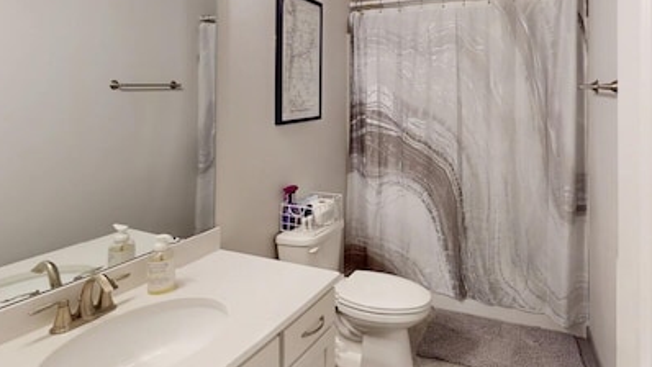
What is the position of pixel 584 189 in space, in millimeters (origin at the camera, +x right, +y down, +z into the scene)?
(1382, 31, 2212)

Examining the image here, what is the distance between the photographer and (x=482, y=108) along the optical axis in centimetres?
245

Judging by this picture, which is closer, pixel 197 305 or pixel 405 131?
pixel 197 305

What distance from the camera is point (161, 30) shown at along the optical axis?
5.02 feet

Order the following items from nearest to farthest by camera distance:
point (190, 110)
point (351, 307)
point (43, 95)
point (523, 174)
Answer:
point (43, 95)
point (190, 110)
point (351, 307)
point (523, 174)

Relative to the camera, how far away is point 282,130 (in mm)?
2160

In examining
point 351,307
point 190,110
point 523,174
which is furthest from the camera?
point 523,174

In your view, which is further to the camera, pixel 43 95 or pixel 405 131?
pixel 405 131

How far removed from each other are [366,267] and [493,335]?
879mm

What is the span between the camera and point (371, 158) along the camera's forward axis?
2776 mm

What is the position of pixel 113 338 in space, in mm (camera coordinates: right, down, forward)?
(-564, 419, 1249)

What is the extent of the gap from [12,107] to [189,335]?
74cm

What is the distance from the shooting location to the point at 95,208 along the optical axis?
4.52 feet

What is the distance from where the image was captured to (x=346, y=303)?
200 cm

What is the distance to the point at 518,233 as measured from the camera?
2.41 metres

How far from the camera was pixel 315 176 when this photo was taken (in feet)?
8.14

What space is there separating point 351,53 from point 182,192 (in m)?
1.57

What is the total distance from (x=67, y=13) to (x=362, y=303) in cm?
149

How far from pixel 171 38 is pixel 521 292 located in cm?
219

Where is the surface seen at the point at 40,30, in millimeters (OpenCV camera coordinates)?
(-713, -387, 1202)

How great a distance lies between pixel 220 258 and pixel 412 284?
952mm

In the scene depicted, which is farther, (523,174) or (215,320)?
(523,174)

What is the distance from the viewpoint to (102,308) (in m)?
1.28
